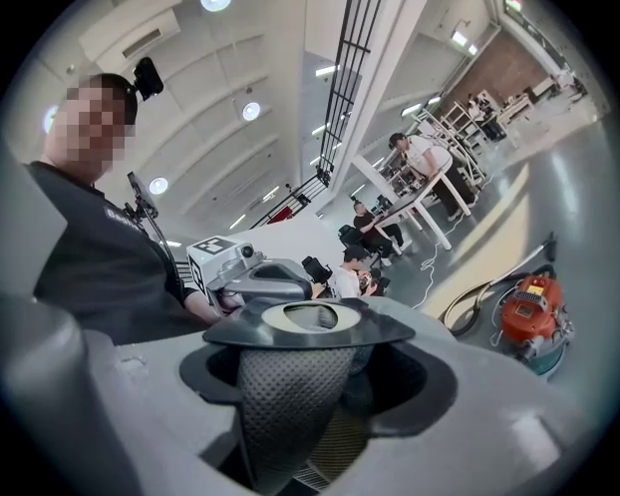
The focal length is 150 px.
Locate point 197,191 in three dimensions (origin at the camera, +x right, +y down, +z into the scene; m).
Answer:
(-4.587, -2.322, 5.187)

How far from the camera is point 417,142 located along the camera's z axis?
58.56 inches

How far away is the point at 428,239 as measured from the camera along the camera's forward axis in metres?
2.057

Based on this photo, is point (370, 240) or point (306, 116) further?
point (306, 116)

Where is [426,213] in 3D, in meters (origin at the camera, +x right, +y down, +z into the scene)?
(1.297, -0.397, 1.411)

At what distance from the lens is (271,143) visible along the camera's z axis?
5834mm

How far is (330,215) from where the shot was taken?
6.544m

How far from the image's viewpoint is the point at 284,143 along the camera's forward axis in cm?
590.9

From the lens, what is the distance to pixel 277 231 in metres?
4.340

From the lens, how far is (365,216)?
8.563 ft

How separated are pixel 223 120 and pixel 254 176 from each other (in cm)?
308.9

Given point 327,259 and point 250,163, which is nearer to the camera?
point 327,259

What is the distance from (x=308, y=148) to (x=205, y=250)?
8.055m

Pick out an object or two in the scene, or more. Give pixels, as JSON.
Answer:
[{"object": "collar", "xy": [307, 316]}]

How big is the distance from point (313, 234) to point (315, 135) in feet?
16.811

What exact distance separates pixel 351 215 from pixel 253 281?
6.914 meters

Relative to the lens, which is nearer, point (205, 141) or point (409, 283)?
point (409, 283)

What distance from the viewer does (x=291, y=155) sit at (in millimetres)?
6393
